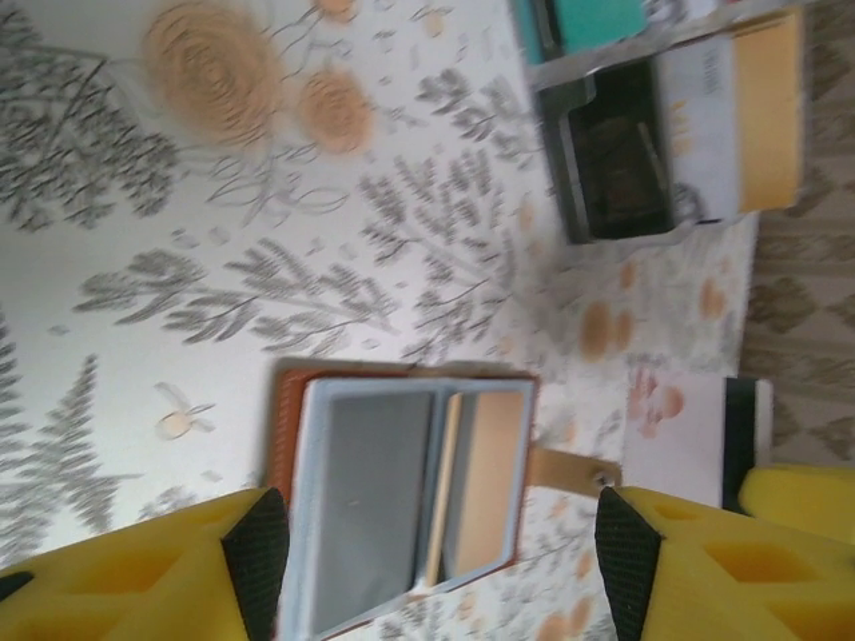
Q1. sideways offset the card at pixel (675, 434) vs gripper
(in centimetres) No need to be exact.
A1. right: 9 centimetres

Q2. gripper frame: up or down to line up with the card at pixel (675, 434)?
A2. down

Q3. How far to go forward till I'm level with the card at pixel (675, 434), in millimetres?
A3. 88 millimetres

